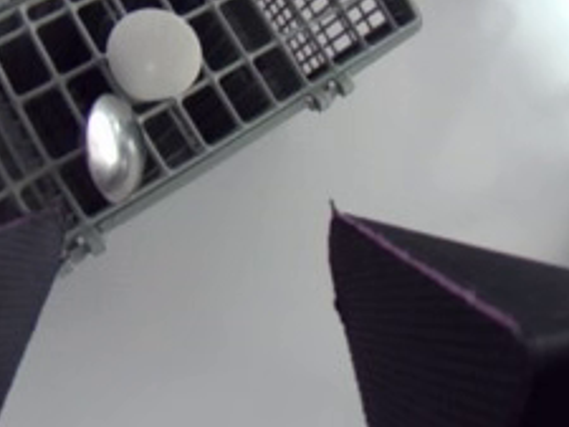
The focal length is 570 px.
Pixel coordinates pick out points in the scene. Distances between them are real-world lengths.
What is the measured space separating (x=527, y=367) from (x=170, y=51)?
0.129 metres

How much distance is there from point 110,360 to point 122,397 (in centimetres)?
2.1

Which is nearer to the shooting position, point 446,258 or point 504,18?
point 446,258

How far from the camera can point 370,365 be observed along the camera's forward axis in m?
0.090

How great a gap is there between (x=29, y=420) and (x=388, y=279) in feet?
0.774

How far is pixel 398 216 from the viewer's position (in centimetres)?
34.7

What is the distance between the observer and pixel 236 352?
0.297m

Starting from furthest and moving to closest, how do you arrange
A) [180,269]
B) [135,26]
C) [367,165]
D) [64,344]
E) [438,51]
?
[438,51], [367,165], [180,269], [64,344], [135,26]

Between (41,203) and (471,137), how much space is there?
305mm

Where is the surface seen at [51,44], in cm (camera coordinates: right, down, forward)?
(-7.2, -5.0, 16.0)

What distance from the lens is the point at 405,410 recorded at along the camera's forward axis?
75 mm

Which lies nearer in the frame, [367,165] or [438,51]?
[367,165]

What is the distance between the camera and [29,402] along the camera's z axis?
250mm

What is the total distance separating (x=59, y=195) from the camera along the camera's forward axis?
0.157 m

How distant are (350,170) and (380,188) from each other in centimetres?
2.4

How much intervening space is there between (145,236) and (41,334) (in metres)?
0.072

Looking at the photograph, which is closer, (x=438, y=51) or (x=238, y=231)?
(x=238, y=231)

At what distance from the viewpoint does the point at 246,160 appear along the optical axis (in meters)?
0.309

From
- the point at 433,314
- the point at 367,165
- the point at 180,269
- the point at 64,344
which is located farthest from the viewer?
the point at 367,165

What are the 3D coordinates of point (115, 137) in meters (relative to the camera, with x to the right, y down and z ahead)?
(-0.046, -0.020, 0.149)

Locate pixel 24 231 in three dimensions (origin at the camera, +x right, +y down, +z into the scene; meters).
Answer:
(-0.044, 0.005, 0.091)

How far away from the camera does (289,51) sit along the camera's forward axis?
0.618 ft

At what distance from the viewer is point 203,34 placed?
189mm
